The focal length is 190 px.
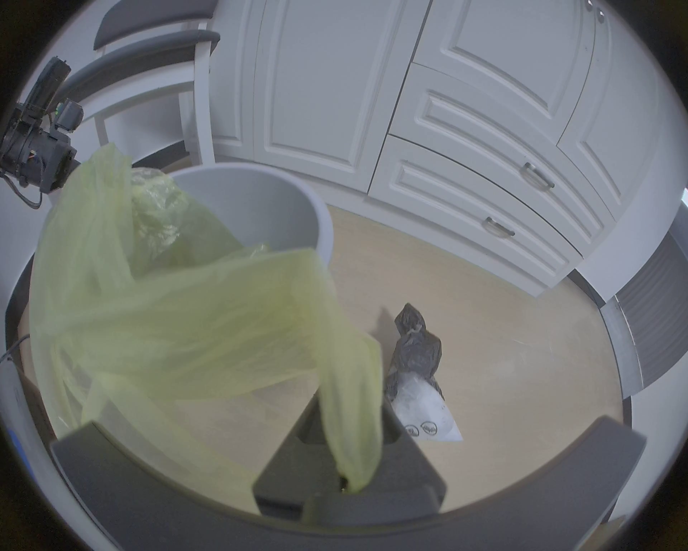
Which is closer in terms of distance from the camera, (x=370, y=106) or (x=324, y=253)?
(x=324, y=253)

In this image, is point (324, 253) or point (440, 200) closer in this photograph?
point (324, 253)

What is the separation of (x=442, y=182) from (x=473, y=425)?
0.561 metres

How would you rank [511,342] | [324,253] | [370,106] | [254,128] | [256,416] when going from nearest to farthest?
1. [324,253]
2. [256,416]
3. [370,106]
4. [511,342]
5. [254,128]

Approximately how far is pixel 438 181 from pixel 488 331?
41.6 cm

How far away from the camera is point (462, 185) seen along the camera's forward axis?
409mm

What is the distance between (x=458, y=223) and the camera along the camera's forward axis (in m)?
0.486

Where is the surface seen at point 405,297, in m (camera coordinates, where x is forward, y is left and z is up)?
(0.417, -0.141, -0.050)

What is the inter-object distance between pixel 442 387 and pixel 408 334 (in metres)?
0.168

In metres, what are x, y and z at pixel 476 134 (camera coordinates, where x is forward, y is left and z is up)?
(0.307, -0.306, 0.326)

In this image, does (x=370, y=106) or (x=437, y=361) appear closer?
(x=437, y=361)

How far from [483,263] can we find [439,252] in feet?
0.577

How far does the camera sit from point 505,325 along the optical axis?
1.417 ft

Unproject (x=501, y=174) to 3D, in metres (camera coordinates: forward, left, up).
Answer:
(0.344, -0.396, 0.254)

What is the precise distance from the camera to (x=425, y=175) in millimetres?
427

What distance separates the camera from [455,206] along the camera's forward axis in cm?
45.4

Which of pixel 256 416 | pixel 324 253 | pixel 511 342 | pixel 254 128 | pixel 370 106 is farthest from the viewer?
pixel 254 128

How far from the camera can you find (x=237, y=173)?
0.175 m

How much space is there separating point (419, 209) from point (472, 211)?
0.155m

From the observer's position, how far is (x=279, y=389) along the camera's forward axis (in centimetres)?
25.0

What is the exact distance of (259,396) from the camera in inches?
9.31

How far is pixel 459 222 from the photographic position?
0.483 meters

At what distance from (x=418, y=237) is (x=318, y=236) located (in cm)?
53.1
